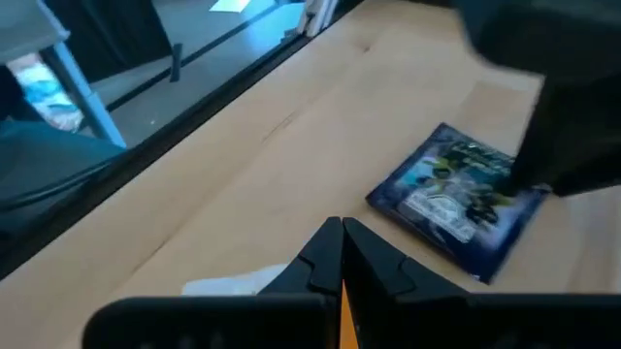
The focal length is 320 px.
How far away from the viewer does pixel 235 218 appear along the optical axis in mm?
157

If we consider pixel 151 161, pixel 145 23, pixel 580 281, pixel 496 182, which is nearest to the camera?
pixel 580 281

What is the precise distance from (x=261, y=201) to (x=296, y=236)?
28mm

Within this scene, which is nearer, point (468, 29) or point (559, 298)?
point (559, 298)

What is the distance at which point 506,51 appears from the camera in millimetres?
72

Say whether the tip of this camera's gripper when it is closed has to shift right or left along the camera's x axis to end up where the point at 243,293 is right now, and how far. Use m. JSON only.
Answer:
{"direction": "left", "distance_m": 0.041}

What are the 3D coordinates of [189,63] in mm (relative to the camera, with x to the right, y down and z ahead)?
(-683, -602, 1670)

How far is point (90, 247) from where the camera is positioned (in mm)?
150

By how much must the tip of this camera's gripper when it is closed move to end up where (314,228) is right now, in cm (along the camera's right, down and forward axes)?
(-1.1, 0.7, 4.1)

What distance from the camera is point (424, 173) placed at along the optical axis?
0.549 ft

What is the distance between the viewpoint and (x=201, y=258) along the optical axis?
0.143m

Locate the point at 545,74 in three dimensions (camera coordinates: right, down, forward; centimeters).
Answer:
(5.5, -2.4, 7.4)

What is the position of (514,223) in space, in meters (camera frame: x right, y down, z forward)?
(0.092, 0.022, 0.145)

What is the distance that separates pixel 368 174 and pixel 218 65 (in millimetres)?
1669

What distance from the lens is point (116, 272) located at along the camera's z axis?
141 mm

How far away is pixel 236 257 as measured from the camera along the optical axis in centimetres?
14.3

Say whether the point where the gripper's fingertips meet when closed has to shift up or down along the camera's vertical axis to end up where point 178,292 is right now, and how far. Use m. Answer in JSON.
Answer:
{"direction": "down", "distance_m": 0.032}

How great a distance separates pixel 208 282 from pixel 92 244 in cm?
6.5

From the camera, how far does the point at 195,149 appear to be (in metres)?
0.190

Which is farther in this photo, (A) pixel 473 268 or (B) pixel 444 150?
(B) pixel 444 150

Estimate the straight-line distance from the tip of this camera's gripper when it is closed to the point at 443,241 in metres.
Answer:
0.058

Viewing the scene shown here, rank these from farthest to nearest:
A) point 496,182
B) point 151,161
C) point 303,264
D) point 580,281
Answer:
point 151,161 → point 496,182 → point 580,281 → point 303,264

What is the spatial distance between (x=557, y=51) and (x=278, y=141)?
143mm

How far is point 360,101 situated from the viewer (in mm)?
212

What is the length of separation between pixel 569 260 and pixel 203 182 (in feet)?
0.587
